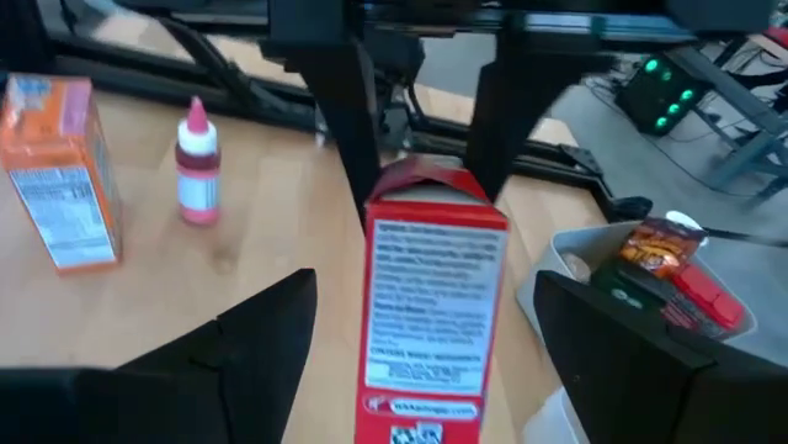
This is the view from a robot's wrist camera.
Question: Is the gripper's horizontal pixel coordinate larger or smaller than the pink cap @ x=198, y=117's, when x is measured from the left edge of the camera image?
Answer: larger

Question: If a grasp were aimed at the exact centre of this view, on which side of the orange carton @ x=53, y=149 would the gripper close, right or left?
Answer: right

